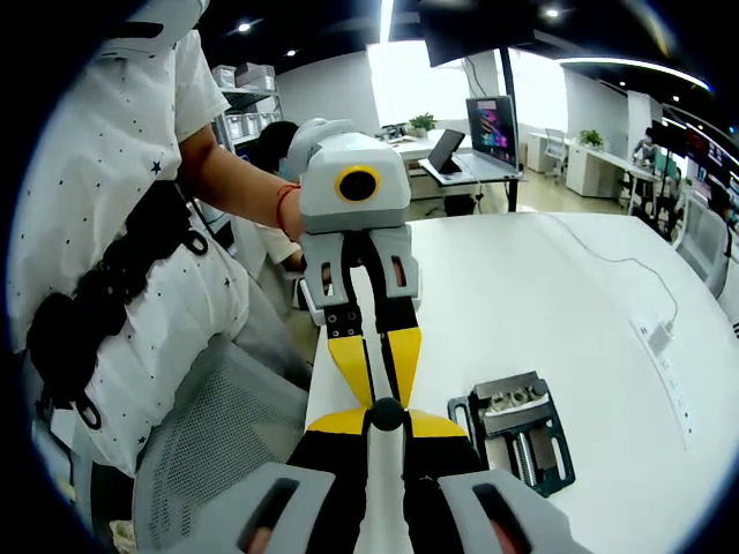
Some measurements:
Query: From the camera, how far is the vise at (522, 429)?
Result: 197 millimetres
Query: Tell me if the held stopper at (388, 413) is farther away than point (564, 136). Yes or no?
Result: No
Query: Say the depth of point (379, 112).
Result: 3349 millimetres
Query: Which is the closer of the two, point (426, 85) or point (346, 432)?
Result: Point (346, 432)
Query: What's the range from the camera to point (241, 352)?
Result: 261 millimetres
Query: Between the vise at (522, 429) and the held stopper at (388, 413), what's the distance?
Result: 185 millimetres
